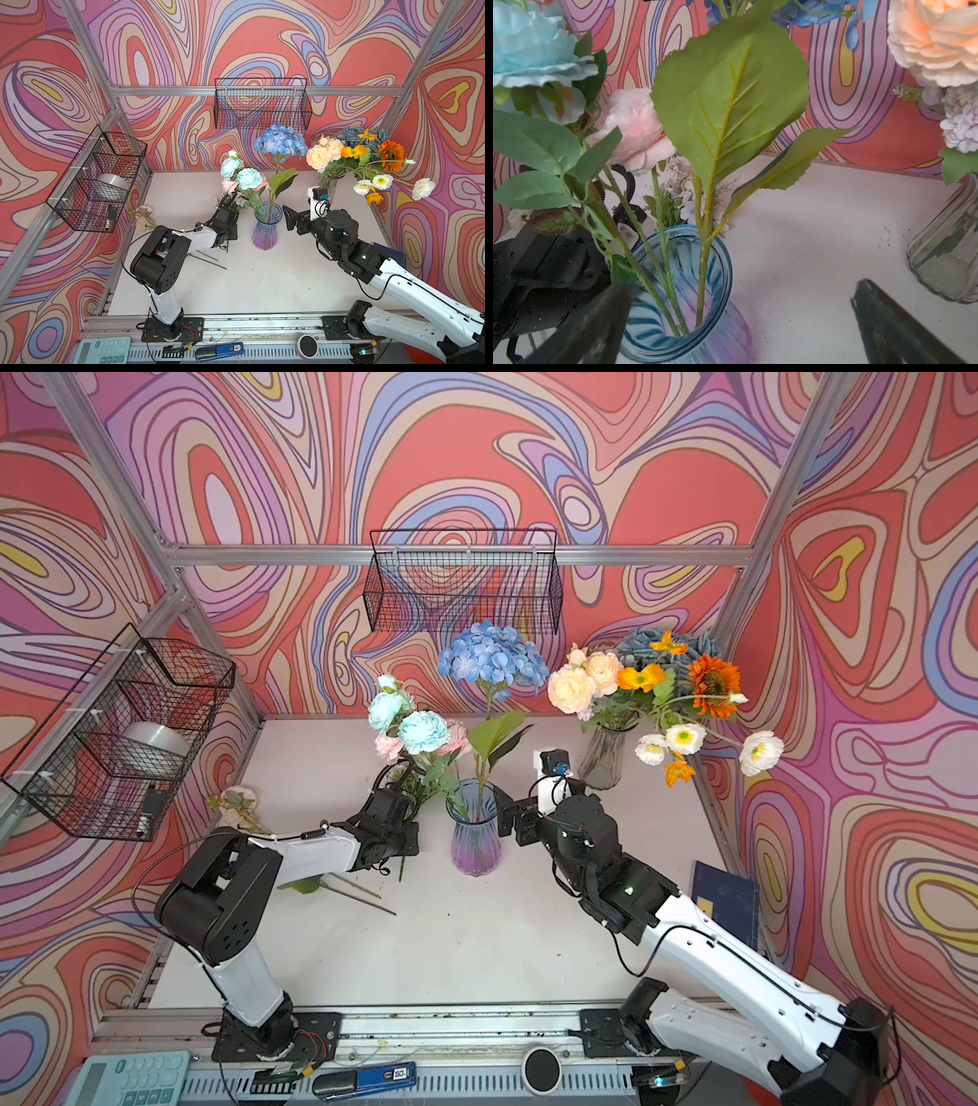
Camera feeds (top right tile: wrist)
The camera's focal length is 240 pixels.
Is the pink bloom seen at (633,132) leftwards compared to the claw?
yep

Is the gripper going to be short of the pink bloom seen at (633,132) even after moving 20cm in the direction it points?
nope

